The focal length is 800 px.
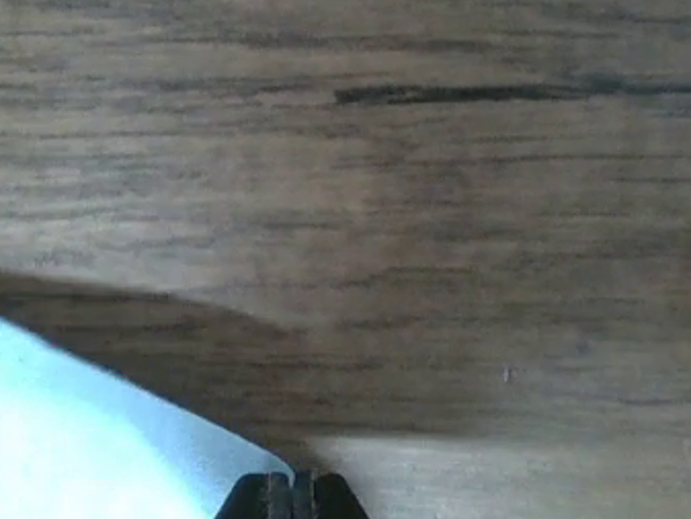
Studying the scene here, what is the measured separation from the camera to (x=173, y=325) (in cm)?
10.6

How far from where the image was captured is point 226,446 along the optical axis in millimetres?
110

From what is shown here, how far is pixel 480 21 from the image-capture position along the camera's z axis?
0.09 m

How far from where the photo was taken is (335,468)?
0.11 meters

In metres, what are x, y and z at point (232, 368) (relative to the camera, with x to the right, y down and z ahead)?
(-0.015, 0.015, 0.107)

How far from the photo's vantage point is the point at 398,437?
11.0 cm

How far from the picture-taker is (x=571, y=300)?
0.10 meters

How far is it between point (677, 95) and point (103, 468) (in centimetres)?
8.9

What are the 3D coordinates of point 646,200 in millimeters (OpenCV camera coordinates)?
(35, -7, 98)

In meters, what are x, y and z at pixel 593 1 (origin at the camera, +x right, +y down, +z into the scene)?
(0.028, -0.029, 0.091)

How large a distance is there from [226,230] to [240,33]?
0.97 inches

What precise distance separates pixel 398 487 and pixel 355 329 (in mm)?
24

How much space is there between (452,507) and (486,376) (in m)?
0.02

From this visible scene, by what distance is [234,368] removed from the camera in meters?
0.11

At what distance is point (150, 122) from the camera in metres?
0.10

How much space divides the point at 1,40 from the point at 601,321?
0.08 meters

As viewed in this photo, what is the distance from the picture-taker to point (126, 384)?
0.11 m

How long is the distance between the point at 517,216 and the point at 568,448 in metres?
0.03
